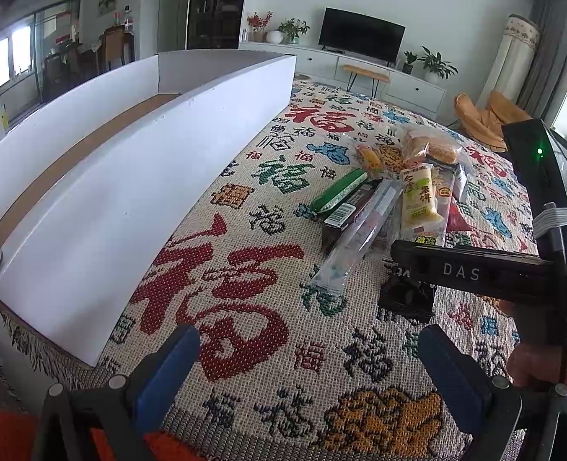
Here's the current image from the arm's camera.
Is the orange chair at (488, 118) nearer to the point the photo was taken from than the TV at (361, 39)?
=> yes
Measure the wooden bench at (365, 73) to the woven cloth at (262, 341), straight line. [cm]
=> 269.9cm
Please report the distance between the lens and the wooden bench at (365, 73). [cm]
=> 214.0cm
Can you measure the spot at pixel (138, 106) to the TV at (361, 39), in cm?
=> 273.3cm
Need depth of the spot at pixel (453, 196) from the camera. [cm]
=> 30.0cm
